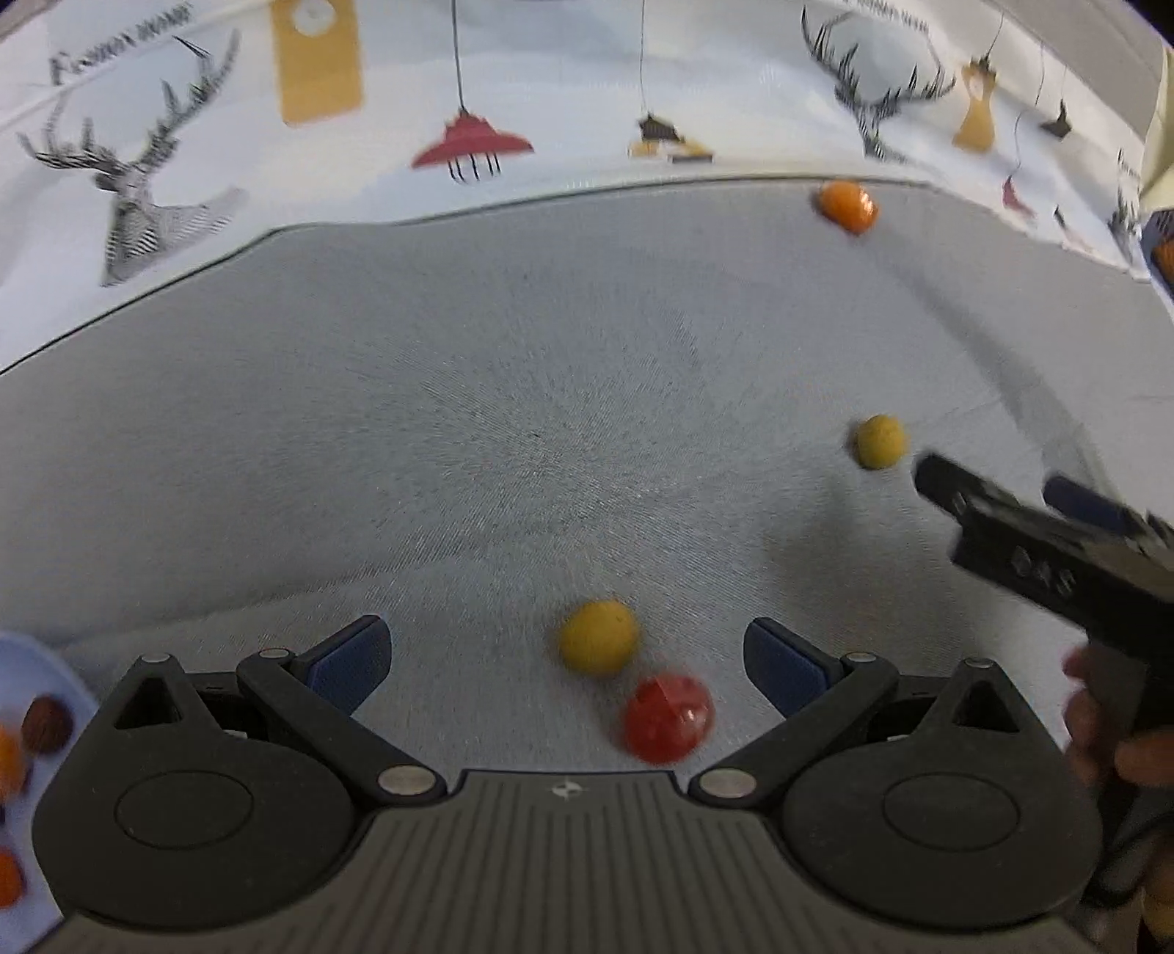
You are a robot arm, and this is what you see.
Prompt: What gripper opening do I need for the round yellow-brown fruit at (601, 634)? Measure in inches. Just the number.
Response: 1.1

Prompt: Give the depth of the red fruit at (670, 710) relative to the camera. Measure in inches. Just the number.
Response: 6.4

